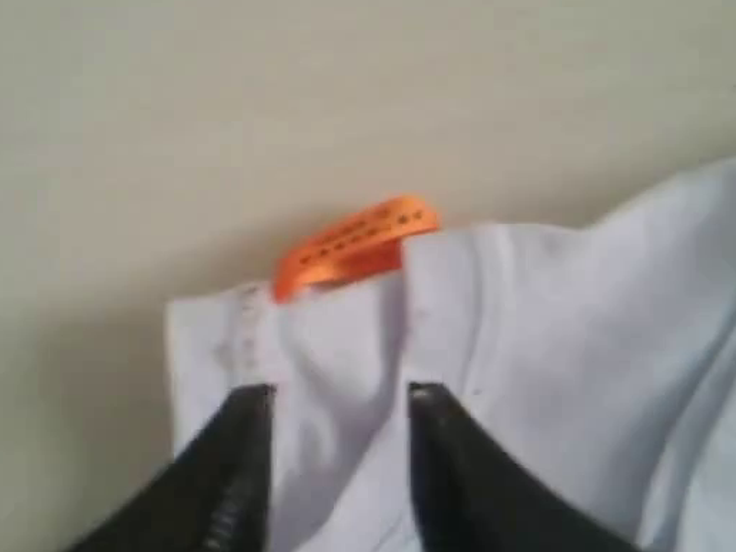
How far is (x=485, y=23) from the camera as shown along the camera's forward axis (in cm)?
20.1

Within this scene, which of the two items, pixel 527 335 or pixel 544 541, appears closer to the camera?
pixel 544 541

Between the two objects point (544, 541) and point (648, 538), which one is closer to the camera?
point (544, 541)

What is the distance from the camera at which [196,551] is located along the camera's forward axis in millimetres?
71

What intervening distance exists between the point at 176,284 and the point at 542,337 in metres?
0.103

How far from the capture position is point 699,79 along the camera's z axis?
7.97 inches

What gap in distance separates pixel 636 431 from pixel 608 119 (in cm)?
8.7

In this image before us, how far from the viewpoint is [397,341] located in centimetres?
18.8

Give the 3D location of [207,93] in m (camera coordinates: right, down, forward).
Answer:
(-0.046, -0.052, 0.198)

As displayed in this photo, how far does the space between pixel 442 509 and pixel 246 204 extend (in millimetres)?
123

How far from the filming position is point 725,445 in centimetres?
20.3

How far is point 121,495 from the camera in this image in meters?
0.192

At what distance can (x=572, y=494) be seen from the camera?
200 millimetres

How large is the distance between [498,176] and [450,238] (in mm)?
25

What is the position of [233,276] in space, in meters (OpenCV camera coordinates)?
(-0.038, 0.000, 0.196)

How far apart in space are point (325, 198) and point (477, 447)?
11.5cm

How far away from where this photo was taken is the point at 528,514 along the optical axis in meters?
0.079

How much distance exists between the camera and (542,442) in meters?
0.201

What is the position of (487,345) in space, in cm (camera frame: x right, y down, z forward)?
(3.2, 1.9, 19.4)

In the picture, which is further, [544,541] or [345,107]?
[345,107]

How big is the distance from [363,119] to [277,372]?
2.97 inches
